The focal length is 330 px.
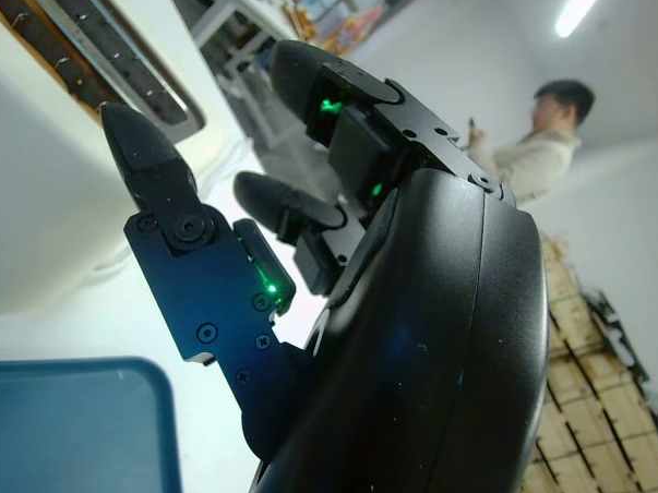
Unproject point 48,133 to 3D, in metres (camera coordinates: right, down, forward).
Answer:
(-0.112, -0.045, 0.125)

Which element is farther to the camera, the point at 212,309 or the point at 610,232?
the point at 610,232

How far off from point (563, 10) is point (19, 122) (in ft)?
15.181

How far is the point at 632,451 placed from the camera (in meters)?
2.780

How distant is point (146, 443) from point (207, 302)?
0.791 ft

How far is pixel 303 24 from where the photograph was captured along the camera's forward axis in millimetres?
1647

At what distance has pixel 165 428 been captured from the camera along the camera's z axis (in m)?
0.254

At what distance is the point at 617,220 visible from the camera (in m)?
3.256

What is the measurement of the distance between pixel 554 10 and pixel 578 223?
2154 millimetres

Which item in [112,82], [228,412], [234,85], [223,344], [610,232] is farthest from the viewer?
[610,232]

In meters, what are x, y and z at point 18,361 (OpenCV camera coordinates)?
(-0.193, 0.072, 0.192)

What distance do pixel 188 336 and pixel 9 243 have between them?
6.36 inches

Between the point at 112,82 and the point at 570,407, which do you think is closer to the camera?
the point at 112,82

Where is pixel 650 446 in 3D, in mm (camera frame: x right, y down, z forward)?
(2701, 1679, 2738)

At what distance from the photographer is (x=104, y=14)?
19.0 centimetres

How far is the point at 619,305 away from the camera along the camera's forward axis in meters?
3.134

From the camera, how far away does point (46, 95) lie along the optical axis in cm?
12.1

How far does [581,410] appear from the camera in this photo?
2903mm

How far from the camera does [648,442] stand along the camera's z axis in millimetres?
2746

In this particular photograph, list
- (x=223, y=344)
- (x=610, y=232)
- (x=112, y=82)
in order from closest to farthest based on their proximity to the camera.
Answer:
(x=223, y=344)
(x=112, y=82)
(x=610, y=232)

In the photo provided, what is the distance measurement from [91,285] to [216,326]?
25.8 cm

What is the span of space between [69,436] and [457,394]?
257 mm
